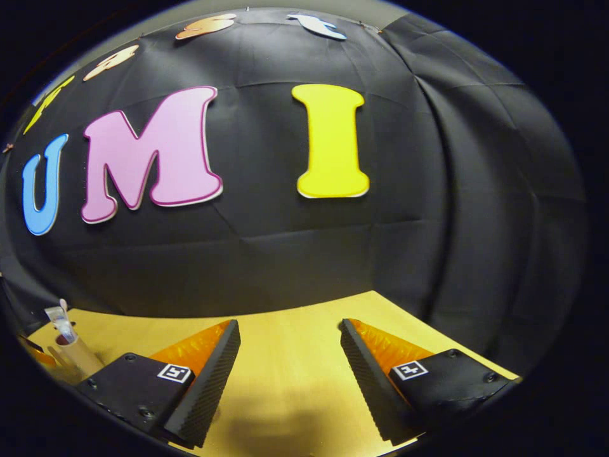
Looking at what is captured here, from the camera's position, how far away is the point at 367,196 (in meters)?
0.448

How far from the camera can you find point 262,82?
1.134 ft

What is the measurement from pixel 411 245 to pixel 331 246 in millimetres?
235

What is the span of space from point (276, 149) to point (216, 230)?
0.220m

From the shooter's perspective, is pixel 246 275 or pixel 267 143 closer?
pixel 267 143

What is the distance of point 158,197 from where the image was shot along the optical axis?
1.077 feet

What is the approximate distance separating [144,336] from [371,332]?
0.494 metres

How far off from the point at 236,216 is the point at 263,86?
13.43 inches

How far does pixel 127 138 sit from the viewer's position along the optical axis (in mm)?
274

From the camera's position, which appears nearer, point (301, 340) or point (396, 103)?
point (301, 340)

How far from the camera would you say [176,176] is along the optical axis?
333mm

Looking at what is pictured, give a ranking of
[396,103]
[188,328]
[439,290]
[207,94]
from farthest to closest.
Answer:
[439,290] → [396,103] → [188,328] → [207,94]

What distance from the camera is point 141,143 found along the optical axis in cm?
29.1

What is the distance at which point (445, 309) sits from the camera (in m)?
0.445

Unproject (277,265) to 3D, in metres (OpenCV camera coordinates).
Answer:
(-0.057, 0.090, 0.429)

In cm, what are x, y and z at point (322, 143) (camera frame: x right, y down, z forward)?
(4.2, -20.3, 39.9)

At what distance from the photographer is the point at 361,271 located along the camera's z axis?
1.593 ft
